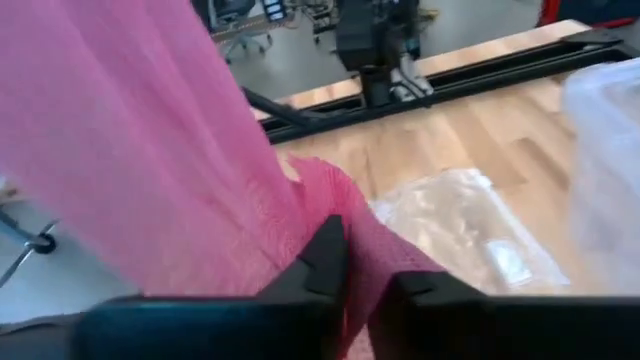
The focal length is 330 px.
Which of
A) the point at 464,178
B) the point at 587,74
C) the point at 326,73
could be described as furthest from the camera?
the point at 326,73

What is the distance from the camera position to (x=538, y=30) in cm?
62.2

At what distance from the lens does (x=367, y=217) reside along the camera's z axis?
102mm

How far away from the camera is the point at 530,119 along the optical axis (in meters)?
0.453

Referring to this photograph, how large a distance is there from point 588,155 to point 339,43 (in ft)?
1.158

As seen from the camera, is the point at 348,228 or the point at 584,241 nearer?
the point at 348,228

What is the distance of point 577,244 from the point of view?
0.305 m

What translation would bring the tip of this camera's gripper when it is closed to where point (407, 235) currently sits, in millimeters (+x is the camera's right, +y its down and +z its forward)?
(89, 46, 261)

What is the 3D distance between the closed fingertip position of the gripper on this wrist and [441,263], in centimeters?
25.9

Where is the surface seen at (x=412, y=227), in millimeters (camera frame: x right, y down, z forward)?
(107, 56, 376)

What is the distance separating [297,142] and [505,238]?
36.3cm

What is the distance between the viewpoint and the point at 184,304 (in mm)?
35

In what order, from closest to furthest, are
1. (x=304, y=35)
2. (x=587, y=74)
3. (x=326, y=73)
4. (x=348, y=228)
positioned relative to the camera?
(x=348, y=228)
(x=587, y=74)
(x=326, y=73)
(x=304, y=35)

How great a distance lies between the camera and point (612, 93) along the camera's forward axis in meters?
0.220

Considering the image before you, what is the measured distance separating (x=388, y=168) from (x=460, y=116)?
152 mm

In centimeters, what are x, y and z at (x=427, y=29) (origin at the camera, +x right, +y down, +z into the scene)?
(92.6, -128.4, 277.8)

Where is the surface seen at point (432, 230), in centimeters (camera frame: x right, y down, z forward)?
(12.7, 5.8, 36.5)

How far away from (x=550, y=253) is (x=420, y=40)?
2.734m

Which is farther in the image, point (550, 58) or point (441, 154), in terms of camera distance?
point (550, 58)

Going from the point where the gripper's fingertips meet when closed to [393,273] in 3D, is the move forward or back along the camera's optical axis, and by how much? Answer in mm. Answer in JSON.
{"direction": "back", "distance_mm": 39}

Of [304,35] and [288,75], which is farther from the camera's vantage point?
[304,35]

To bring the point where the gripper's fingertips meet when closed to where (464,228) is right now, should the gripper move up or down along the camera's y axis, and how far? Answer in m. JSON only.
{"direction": "down", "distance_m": 0.035}

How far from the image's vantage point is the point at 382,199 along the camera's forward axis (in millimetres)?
424

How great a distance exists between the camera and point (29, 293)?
166.0 cm

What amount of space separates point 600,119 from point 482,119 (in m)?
0.285

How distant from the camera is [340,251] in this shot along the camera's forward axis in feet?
0.259

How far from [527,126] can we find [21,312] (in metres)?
2.187
